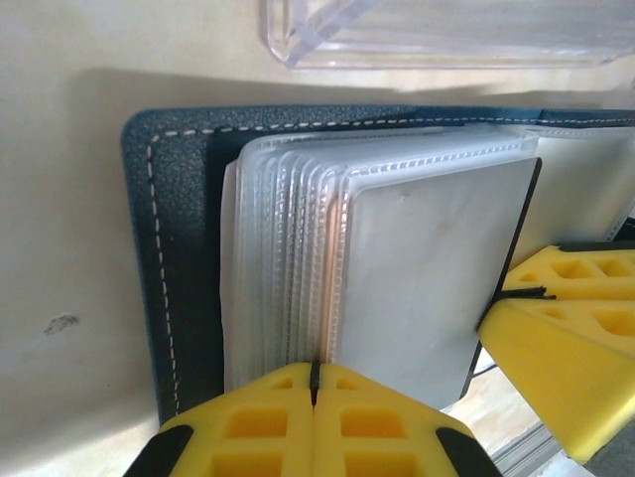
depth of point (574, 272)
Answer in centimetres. 12.1
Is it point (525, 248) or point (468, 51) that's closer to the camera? point (468, 51)
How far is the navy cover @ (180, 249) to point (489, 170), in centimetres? 6.7
